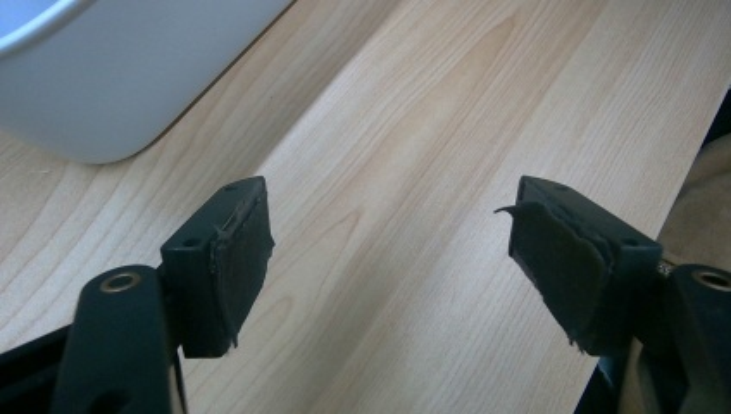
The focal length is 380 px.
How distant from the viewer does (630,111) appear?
0.20 m

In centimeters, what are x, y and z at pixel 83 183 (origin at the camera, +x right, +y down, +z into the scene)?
(-12.6, -1.1, 16.6)

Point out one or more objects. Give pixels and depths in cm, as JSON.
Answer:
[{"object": "white tray", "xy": [111, 78], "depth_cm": 12.6}]

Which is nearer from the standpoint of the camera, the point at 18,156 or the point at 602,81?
the point at 18,156

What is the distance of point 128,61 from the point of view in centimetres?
12.7

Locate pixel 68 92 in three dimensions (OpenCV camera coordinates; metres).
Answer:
(-0.094, -0.036, 0.118)

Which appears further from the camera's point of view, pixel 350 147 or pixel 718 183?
pixel 718 183

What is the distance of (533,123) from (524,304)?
0.302ft

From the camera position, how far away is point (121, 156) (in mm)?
161

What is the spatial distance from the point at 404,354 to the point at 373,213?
63 millimetres

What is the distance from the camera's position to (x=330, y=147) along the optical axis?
0.591ft

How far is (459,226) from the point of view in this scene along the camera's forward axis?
0.17m

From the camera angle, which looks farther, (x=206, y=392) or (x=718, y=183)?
(x=718, y=183)

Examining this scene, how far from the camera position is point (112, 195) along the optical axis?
0.17 m

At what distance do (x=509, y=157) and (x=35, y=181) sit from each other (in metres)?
0.22

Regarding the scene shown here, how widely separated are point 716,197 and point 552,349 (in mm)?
188

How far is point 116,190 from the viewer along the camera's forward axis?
0.17 m

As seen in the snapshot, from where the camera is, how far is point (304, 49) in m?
0.19
